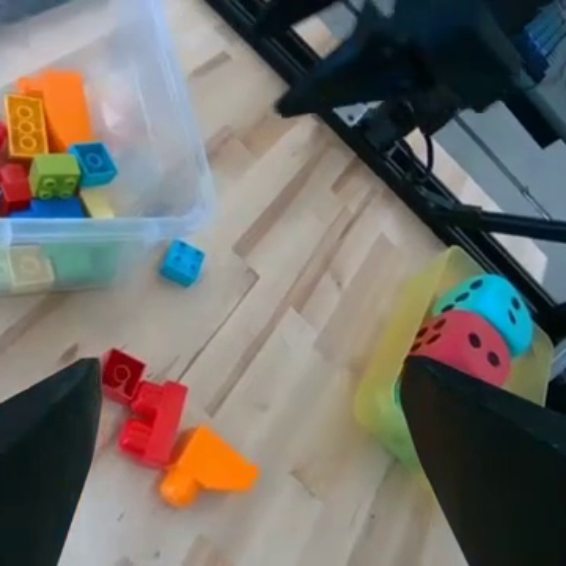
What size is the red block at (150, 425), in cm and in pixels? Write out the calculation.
Actual size ≈ 5.9 cm
Edge pixels: (141, 461), (161, 385)
Size in pixels = √((161 − 141)² + (461 − 385)²) = 79 px
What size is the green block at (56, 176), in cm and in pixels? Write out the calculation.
Actual size ≈ 3.8 cm
Edge pixels: (29, 176), (79, 176)
Size in pixels = 79 − 29 = 50 px
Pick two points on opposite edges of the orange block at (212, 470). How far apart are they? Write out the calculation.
Actual size ≈ 5.3 cm
Edge pixels: (188, 503), (230, 447)
Size in pixels = √((230 − 188)² + (503 − 447)²) = 70 px
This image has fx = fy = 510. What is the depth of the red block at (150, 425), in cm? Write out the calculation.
Distance from the camera = focal length × actual size ÷ size in pixels = 510 × 5.9 ÷ 79 = 38.1 cm
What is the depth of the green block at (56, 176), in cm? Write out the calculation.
Distance from the camera = focal length × actual size ÷ size in pixels = 510 × 3.8 ÷ 50 = 38.8 cm
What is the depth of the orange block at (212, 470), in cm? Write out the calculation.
Distance from the camera = focal length × actual size ÷ size in pixels = 510 × 5.3 ÷ 70 = 38.6 cm
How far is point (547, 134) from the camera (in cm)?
95.6
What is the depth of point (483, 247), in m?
0.725
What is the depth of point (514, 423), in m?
0.074
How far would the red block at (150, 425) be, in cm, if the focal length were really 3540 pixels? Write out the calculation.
Distance from the camera = focal length × actual size ÷ size in pixels = 3540 × 5.9 ÷ 79 = 264.4 cm
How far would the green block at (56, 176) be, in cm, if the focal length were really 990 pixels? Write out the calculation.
Distance from the camera = focal length × actual size ÷ size in pixels = 990 × 3.8 ÷ 50 = 75.2 cm
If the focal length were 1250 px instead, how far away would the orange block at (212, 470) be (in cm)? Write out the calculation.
Distance from the camera = focal length × actual size ÷ size in pixels = 1250 × 5.3 ÷ 70 = 94.6 cm
